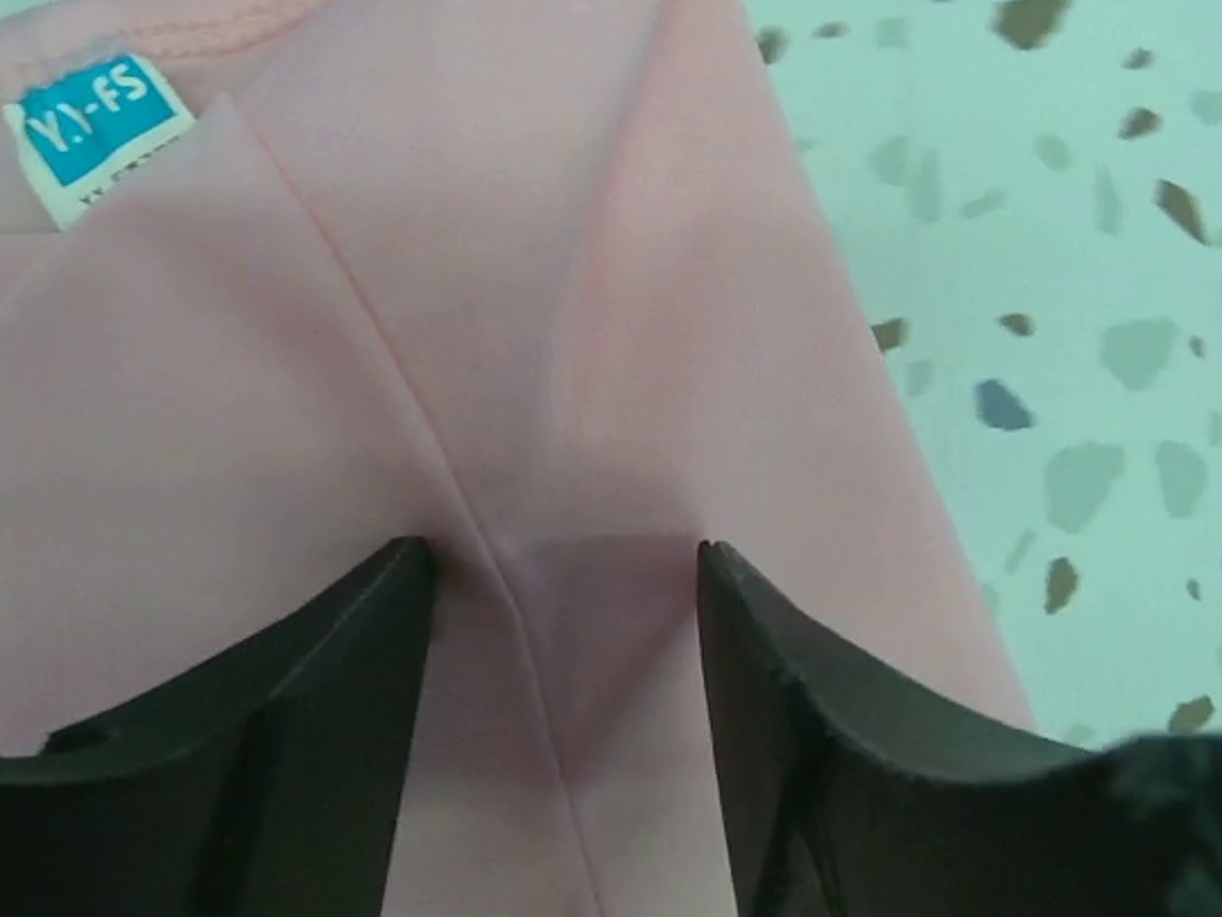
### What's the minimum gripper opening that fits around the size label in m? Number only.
0.018

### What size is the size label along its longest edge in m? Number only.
0.025

